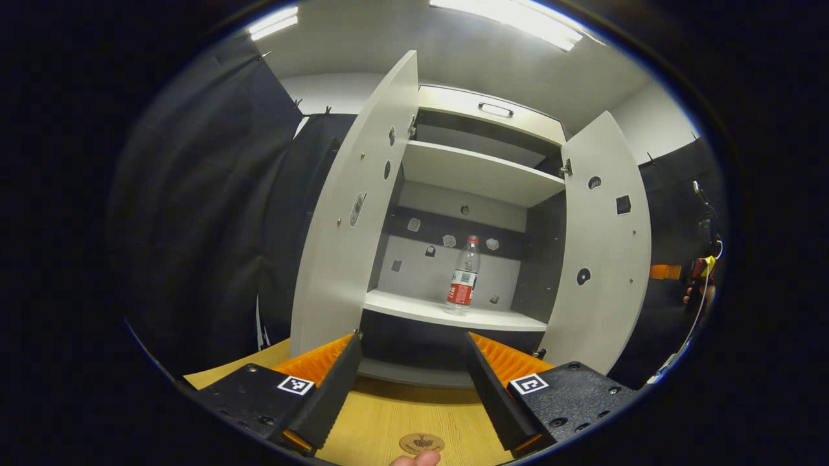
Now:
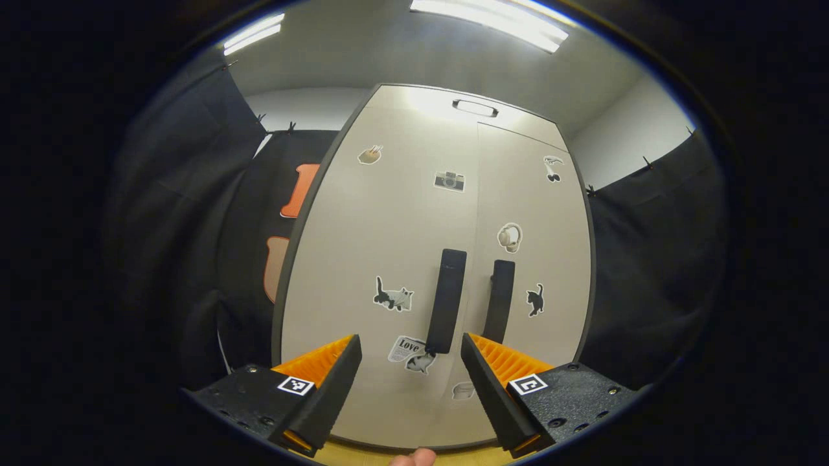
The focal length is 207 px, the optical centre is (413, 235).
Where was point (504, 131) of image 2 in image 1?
[517, 130]
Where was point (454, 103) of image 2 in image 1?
[480, 106]
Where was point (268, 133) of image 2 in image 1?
[305, 116]
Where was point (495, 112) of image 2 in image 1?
[510, 114]
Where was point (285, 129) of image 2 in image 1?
[322, 113]
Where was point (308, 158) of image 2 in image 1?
hidden
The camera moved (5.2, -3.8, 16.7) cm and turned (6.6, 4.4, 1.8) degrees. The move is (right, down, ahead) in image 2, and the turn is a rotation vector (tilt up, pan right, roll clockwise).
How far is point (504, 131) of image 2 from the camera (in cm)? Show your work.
Same point in image 1: (517, 130)
Lens distortion: too large to triangulate
Depth ≈ 37.7 cm
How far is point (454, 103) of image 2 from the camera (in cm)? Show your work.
Same point in image 1: (480, 106)
Lens distortion: too large to triangulate
Depth ≈ 40.8 cm
